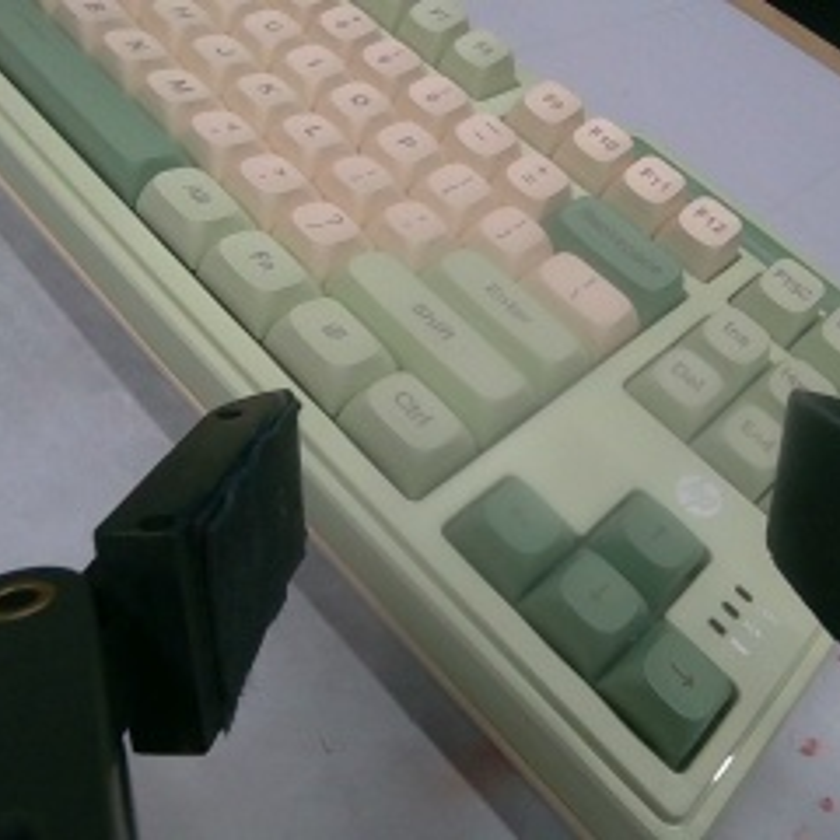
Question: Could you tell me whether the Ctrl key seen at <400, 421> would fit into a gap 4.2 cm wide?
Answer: yes

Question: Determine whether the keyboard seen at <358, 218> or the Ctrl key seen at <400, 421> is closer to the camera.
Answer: Ctrl key

